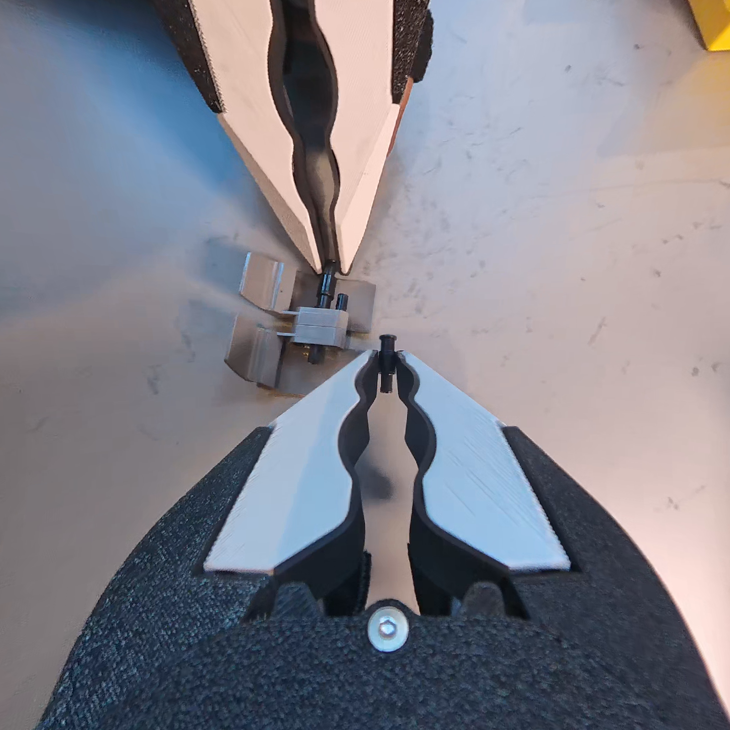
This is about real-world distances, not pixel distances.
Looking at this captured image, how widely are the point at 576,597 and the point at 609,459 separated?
134 mm

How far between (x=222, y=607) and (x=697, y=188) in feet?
0.94

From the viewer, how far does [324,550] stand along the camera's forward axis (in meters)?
0.07

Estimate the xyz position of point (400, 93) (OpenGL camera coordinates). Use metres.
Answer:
(0.013, 0.091, -0.132)

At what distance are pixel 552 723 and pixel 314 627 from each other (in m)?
0.03

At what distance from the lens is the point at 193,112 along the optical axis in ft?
0.64

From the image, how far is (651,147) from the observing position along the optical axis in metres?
0.20

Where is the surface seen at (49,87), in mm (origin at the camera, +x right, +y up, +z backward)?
(-143, 125, -192)

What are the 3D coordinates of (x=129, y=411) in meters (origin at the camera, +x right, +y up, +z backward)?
(-0.095, -0.021, -0.157)

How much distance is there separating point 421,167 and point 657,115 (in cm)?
14.7

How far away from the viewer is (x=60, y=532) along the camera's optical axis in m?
0.14

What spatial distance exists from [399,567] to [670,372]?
0.532 feet

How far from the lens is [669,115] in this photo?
0.21m

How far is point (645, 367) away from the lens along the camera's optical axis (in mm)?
173

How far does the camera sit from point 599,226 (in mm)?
191

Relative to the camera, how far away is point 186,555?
0.214 ft

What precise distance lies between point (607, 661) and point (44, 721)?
0.255ft

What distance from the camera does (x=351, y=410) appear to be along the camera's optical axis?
0.328ft
